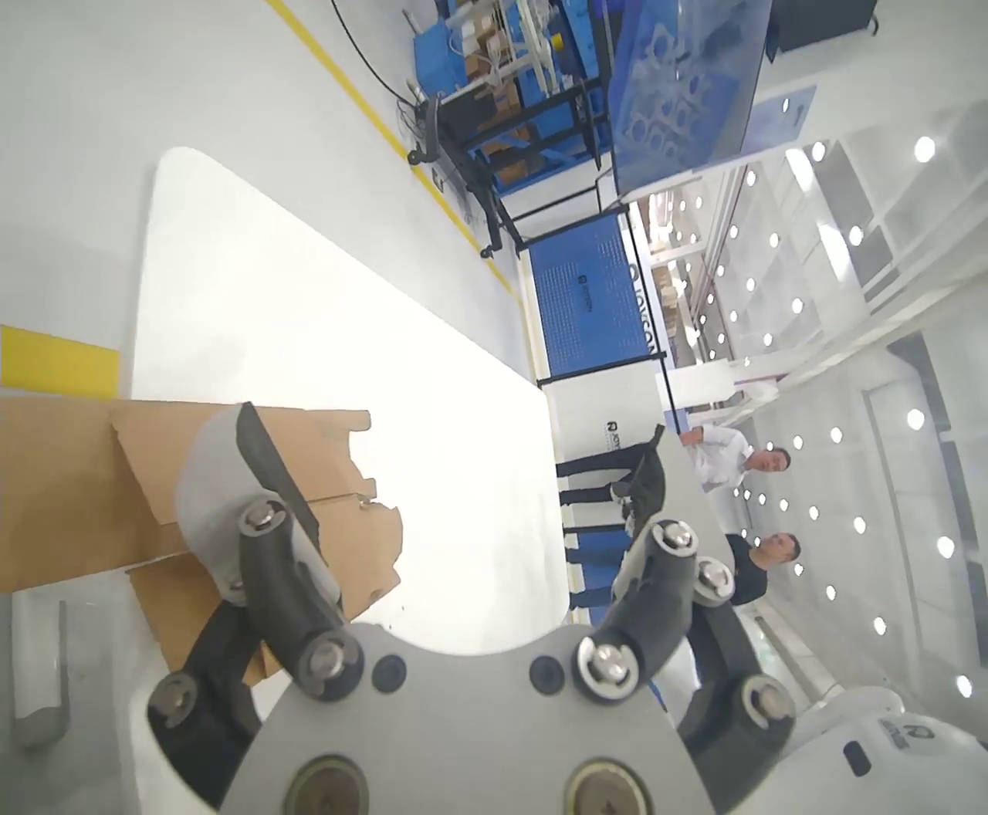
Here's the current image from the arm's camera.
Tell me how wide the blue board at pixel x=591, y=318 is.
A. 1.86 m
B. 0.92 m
B
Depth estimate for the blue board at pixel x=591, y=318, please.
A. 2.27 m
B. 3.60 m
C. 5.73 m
B
